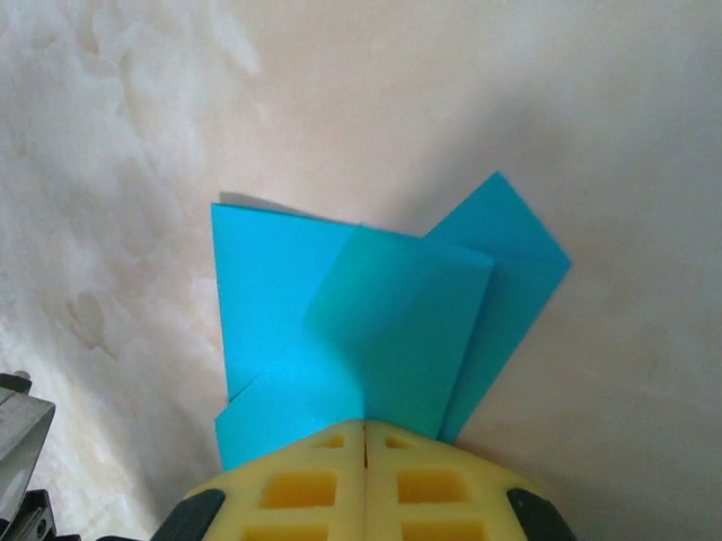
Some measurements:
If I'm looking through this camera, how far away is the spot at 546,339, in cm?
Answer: 7 centimeters
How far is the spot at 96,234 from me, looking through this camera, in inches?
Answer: 6 inches
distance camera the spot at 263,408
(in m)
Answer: 0.11 meters
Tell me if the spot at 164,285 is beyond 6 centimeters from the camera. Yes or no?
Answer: yes
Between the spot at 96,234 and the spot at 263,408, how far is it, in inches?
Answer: 4 inches
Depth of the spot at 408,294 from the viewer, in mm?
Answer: 78 millimeters
